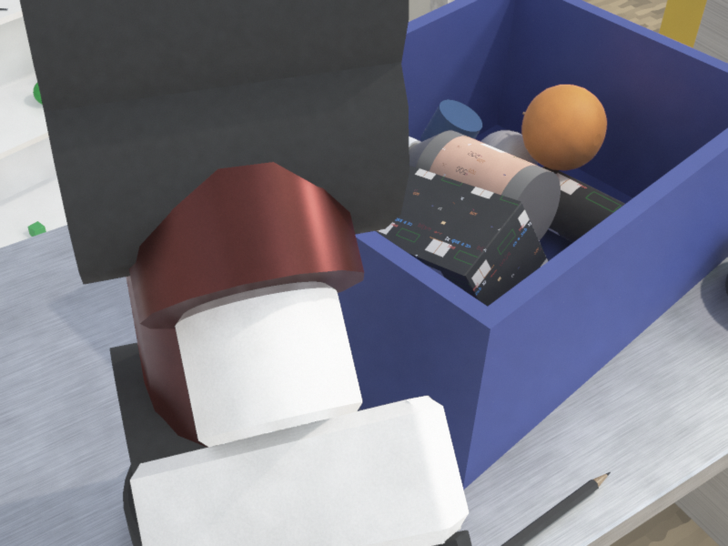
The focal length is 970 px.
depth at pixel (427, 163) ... 0.80 meters
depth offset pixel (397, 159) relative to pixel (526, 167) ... -0.44 meters
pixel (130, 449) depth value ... 0.55 meters
